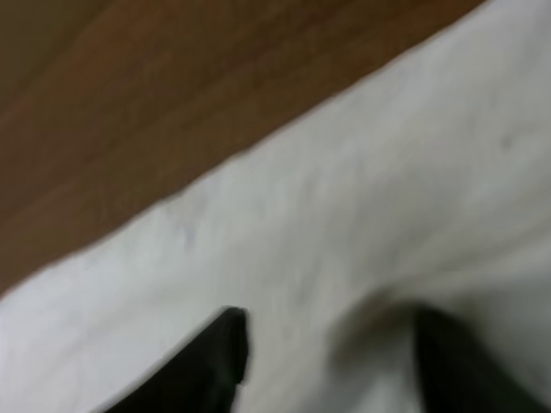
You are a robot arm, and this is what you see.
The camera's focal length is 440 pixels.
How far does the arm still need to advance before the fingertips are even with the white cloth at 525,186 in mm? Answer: The white cloth at 525,186: 16 mm.
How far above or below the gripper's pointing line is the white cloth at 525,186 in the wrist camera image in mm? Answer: You need 26 mm up.
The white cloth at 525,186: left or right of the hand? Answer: I'm going with right.
